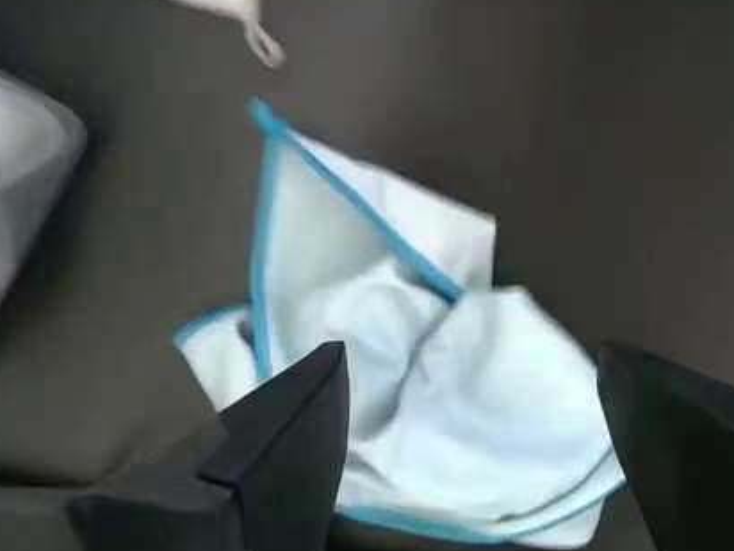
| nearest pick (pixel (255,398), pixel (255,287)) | pixel (255,398) |
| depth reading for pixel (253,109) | 0.26 metres |
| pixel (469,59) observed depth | 0.26 metres |
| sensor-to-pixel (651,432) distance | 0.08 metres |
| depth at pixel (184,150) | 0.26 metres |
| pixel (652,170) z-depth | 0.26 metres |
